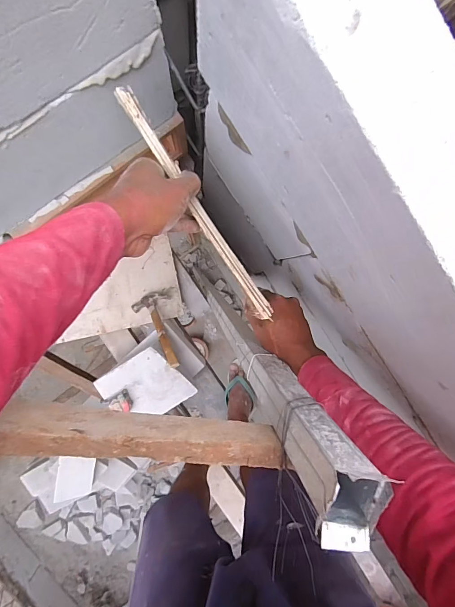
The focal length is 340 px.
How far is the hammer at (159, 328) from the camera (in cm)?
109.6
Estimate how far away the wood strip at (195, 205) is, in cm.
39.7
